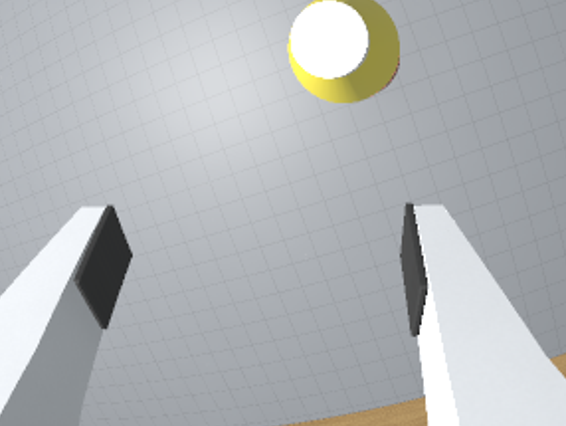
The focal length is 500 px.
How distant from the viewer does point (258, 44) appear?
34.8 cm

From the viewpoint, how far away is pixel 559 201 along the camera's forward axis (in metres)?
0.327

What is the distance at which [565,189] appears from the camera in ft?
1.063

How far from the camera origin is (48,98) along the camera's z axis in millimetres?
403

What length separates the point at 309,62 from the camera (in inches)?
7.29

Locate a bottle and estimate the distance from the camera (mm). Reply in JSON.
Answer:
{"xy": [343, 46], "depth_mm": 181}

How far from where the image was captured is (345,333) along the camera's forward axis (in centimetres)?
39.2
